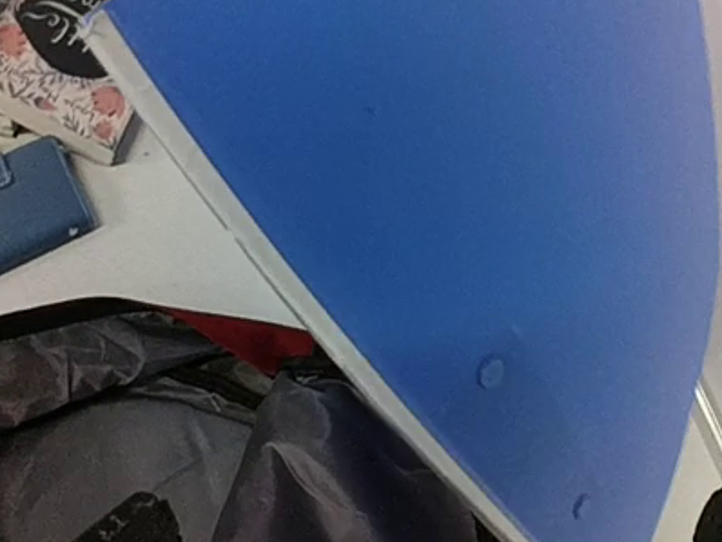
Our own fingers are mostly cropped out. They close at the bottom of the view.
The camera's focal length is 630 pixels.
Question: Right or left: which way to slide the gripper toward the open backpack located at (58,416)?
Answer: Left

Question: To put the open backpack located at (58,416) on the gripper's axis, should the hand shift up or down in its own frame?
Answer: Down

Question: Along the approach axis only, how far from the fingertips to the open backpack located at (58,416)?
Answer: 6.3 inches

